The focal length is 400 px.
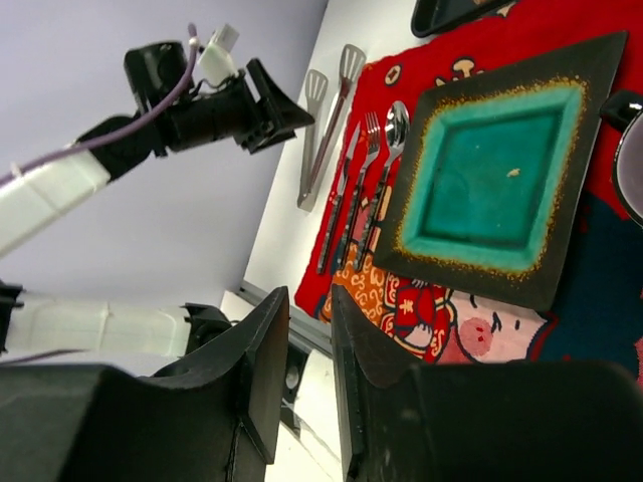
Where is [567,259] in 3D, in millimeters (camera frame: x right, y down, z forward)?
(175, 11, 283)

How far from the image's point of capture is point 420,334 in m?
0.373

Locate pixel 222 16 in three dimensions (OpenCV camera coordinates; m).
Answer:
(-0.206, -0.465, 0.804)

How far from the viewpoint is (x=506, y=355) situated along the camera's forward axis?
0.300m

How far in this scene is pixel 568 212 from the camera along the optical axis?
273 millimetres

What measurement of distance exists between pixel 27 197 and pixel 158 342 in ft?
0.735

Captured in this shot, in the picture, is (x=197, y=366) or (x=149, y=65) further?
(x=149, y=65)

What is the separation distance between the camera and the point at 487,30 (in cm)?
40.1

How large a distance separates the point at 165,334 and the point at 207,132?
0.265 m

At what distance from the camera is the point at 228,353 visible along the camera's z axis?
85mm

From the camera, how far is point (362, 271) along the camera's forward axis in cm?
47.9

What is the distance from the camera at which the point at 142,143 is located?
1.473 ft

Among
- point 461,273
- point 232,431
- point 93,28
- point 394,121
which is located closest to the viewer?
point 232,431

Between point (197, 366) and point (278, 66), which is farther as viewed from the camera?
point (278, 66)

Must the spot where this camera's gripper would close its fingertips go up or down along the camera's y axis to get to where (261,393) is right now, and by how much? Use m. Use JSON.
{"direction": "down", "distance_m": 0.018}

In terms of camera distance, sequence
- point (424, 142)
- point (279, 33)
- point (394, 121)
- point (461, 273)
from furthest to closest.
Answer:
point (279, 33) → point (394, 121) → point (424, 142) → point (461, 273)

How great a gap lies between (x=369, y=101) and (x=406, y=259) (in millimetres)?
263

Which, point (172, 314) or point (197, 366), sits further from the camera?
point (172, 314)

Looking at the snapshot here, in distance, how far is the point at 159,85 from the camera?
1.459 feet

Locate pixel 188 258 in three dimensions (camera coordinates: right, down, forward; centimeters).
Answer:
(-27.8, 3.0, 81.7)

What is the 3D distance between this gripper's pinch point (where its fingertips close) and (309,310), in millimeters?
404

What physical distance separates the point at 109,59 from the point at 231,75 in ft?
1.191

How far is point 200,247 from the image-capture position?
2.712ft

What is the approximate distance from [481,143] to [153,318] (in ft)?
1.431

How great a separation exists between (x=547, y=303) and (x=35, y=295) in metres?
0.524

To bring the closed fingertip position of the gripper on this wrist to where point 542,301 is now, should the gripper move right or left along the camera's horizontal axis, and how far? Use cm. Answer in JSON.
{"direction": "right", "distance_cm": 15.5}

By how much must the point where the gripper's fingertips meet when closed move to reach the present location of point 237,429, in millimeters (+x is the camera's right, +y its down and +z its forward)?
(-11, 17, -73)
